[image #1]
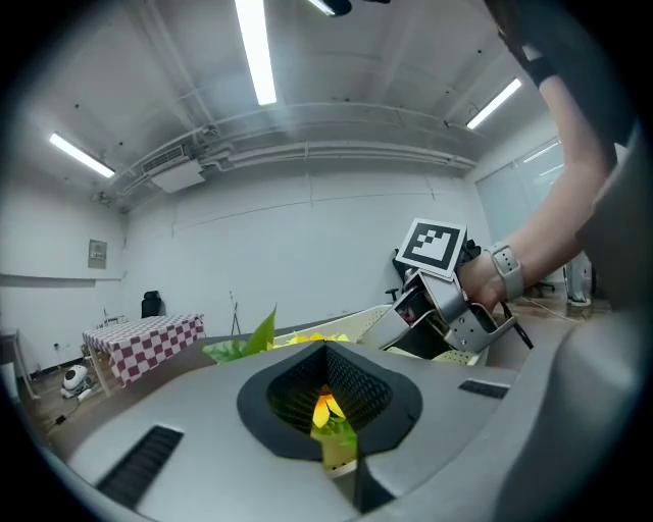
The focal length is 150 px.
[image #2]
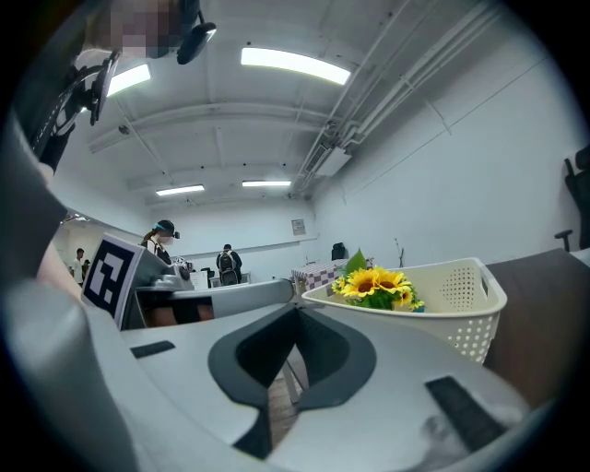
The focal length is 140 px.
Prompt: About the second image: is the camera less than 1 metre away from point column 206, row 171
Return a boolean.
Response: False

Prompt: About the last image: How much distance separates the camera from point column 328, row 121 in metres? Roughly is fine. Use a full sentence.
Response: In camera coordinates, point column 328, row 121 has a depth of 1.8 metres.

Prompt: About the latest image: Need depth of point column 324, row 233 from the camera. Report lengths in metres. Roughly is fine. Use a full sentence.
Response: The estimated depth of point column 324, row 233 from the camera is 4.4 metres.

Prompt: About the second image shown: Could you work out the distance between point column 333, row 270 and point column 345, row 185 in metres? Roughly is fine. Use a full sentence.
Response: The straight-line distance between point column 333, row 270 and point column 345, row 185 is 2.4 metres.

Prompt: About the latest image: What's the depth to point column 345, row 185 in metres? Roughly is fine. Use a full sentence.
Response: The camera is separated from point column 345, row 185 by 3.2 metres.

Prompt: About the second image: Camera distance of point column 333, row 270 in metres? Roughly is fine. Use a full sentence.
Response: By my estimate, point column 333, row 270 is 1.6 metres from the camera.

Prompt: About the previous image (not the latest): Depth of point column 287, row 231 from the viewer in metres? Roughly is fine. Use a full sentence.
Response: The distance between the lens and point column 287, row 231 is 2.2 metres.

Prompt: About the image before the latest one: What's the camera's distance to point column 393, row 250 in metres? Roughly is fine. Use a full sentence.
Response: From the lens, point column 393, row 250 is about 2.4 metres away.

